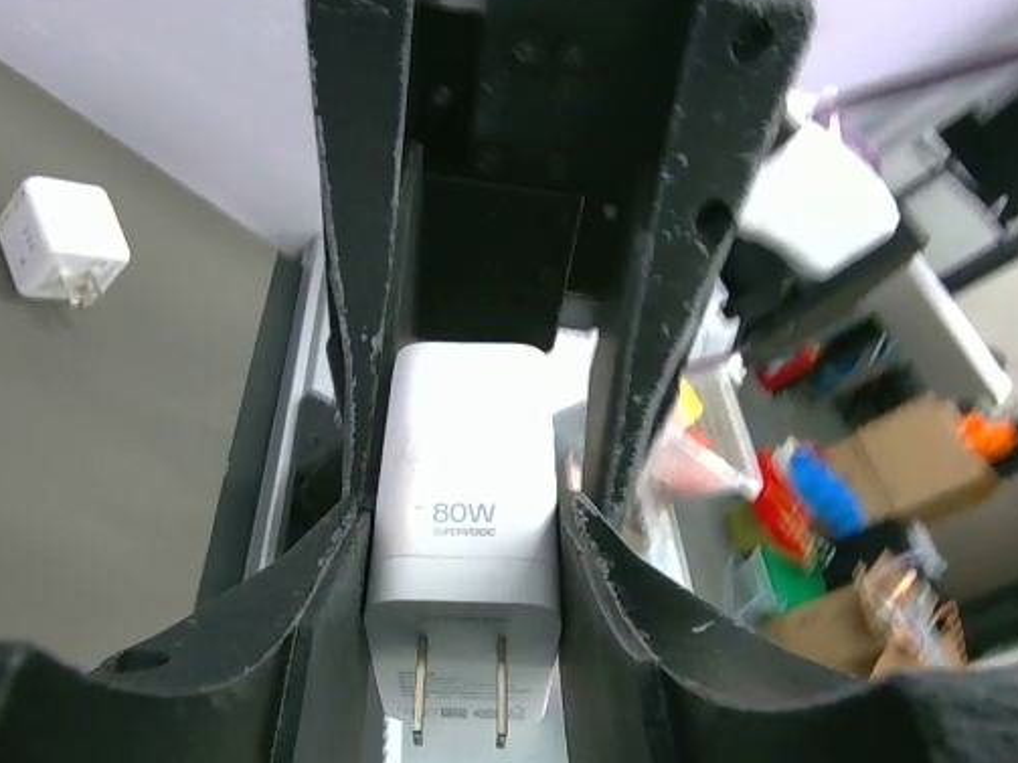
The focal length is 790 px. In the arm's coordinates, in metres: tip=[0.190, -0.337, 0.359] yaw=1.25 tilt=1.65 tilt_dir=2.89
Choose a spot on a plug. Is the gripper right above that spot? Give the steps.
Plug: pixel (466, 569)
Going straight down, the gripper lands at: (462, 509)
Error right in the image ≈ -0.010 m
Error up in the image ≈ -0.024 m
Image right, in the arm's axes = (cos(yaw), sin(yaw)) = (cos(1.25), sin(1.25)) = (0.315, 0.949)
Image up, in the arm's axes = (-sin(yaw), cos(yaw)) = (-0.949, 0.315)
Move = error right × image right + error up × image up = -0.010 × (0.315, 0.949) + (-0.024) × (-0.949, 0.315) = (0.020, -0.017) m
Target = tip + move = (0.190, -0.337) + (0.020, -0.017) = (0.210, -0.354) m
Distance to move = √(0.020² + (-0.017)²) = 0.026 m
Lined up (within 0.02 m)? 0.026 ≥ 0.02, so no
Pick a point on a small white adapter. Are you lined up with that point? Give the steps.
Small white adapter: pixel (65, 243)
Going straight down, the gripper lands at: (462, 509)
Error right in the image ≈ -0.085 m
Error up in the image ≈ 0.326 m
Image right, in the arm's axes = (cos(yaw), sin(yaw)) = (cos(1.25), sin(1.25)) = (0.315, 0.949)
Image up, in the arm's axes = (-sin(yaw), cos(yaw)) = (-0.949, 0.315)
Move = error right × image right + error up × image up = -0.085 × (0.315, 0.949) + 0.326 × (-0.949, 0.315) = (-0.336, 0.022) m
Target = tip + move = (0.190, -0.337) + (-0.336, 0.022) = (-0.146, -0.315) m
Distance to move = √((-0.336)² + 0.022²) = 0.337 m
Lined up (within 0.02 m)? 0.337 ≥ 0.02, so no
